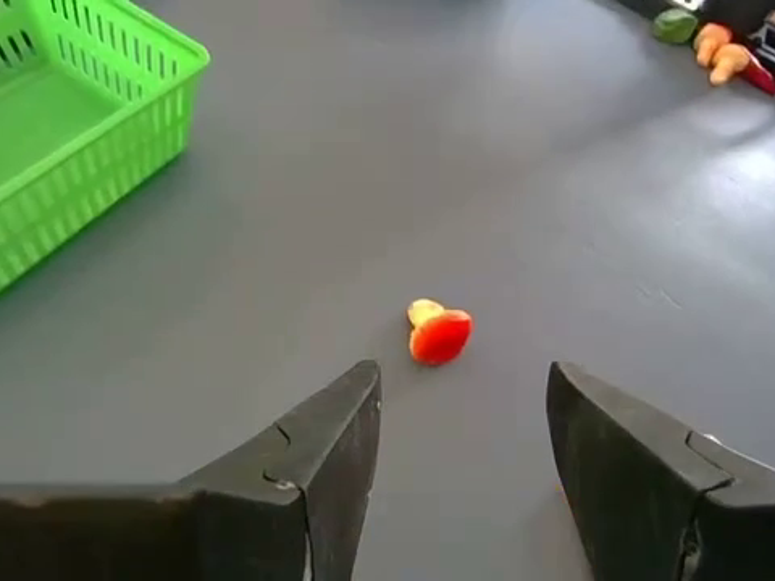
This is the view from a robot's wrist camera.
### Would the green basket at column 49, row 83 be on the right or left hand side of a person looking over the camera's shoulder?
left

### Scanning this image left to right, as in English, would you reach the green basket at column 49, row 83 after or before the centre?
before

